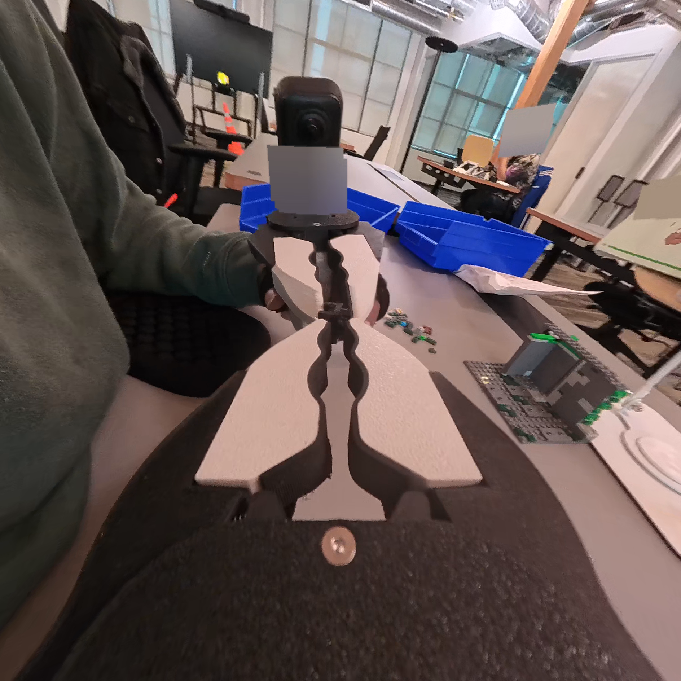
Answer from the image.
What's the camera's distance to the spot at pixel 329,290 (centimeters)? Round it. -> approx. 22 centimeters
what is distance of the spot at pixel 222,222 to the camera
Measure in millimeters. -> approx. 601 millimeters
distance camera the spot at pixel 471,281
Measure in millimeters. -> approx. 638 millimeters
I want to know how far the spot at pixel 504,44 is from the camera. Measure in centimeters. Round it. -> approx. 474 centimeters
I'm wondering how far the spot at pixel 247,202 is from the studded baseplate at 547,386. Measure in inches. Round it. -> approx. 21 inches
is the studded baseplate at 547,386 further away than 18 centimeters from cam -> yes
